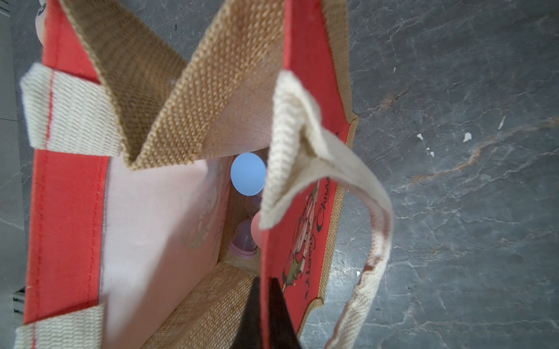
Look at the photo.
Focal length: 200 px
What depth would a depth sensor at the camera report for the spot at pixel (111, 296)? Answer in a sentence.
I'd estimate 12.8 centimeters.
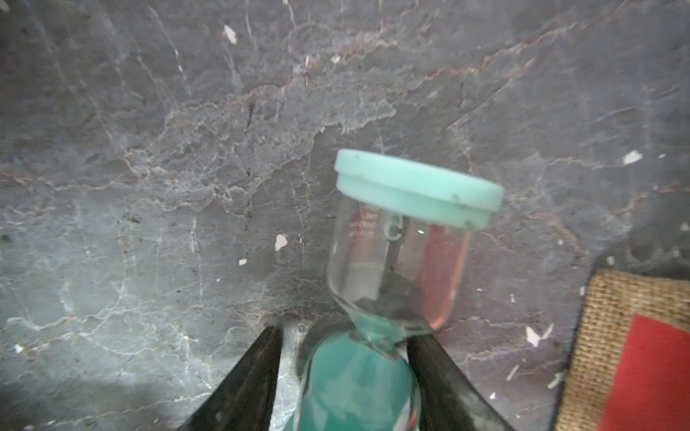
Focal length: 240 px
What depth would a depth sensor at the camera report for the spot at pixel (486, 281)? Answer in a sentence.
I'd estimate 9.4 centimeters.
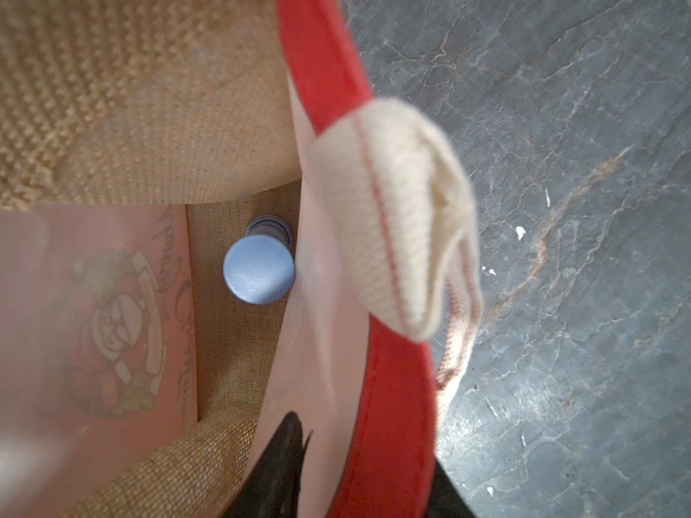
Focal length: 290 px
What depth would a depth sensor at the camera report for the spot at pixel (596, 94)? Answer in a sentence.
I'd estimate 23.4 centimeters.
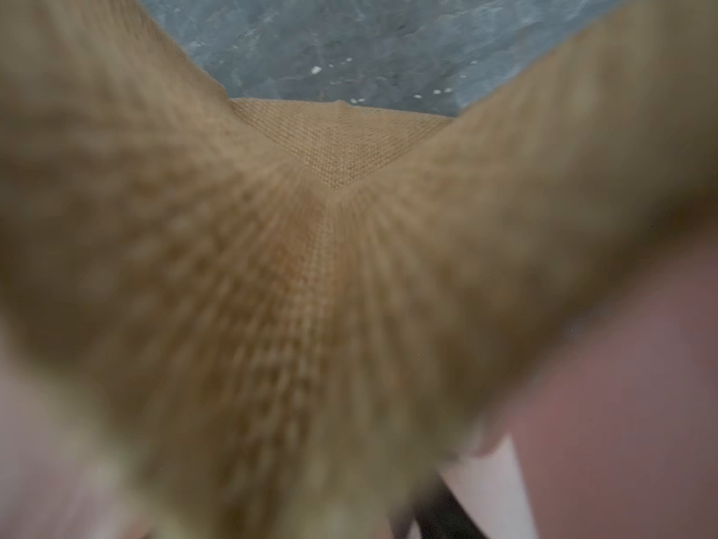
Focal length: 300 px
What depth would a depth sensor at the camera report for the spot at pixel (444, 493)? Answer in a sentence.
I'd estimate 7.1 centimeters.
